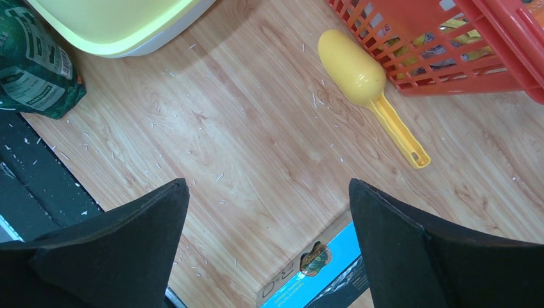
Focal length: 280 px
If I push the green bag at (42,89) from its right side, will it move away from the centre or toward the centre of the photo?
away from the centre
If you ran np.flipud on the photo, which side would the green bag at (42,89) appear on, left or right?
left
